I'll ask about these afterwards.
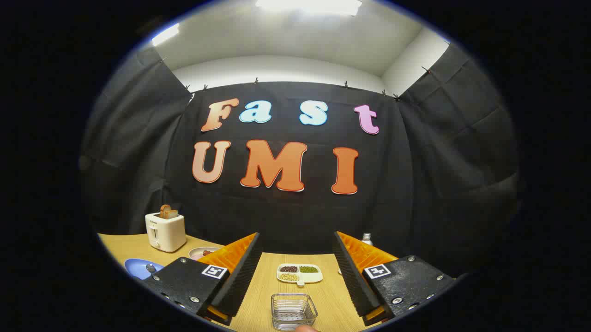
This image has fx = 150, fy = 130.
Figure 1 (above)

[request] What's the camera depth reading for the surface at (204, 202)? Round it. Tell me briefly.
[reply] Approximately 74 centimeters.
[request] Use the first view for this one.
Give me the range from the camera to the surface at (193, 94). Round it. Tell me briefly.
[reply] Around 97 centimeters.
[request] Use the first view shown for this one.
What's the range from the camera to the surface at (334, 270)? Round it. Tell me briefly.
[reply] I'd say 42 centimeters.
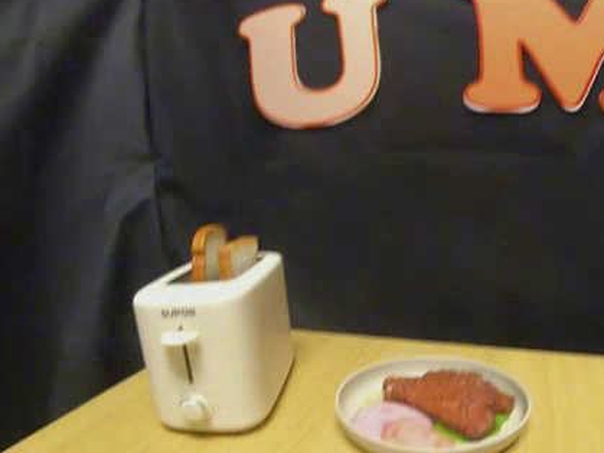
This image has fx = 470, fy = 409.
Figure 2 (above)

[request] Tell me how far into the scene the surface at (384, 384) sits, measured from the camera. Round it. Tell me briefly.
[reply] I'd estimate 50 centimeters.
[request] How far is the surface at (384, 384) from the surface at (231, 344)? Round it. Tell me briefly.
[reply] Just about 19 centimeters.
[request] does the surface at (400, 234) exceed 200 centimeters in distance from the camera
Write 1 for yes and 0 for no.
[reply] 0
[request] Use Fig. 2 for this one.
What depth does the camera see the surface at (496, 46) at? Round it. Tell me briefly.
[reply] Depth: 63 centimeters.
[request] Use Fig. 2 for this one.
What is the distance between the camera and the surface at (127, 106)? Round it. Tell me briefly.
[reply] Looks like 95 centimeters.
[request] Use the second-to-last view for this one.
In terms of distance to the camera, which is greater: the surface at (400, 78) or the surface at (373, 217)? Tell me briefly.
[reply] The more distant is the surface at (400, 78).
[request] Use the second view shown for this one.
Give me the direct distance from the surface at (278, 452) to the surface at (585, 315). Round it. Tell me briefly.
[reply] Looks like 49 centimeters.
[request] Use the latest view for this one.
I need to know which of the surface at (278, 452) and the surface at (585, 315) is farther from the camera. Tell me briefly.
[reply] The surface at (585, 315) is the more distant one.
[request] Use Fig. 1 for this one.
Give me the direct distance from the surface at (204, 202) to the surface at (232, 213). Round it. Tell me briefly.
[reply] About 20 centimeters, straight-line.
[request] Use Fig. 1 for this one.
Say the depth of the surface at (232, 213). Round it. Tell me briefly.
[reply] About 73 centimeters from the camera.
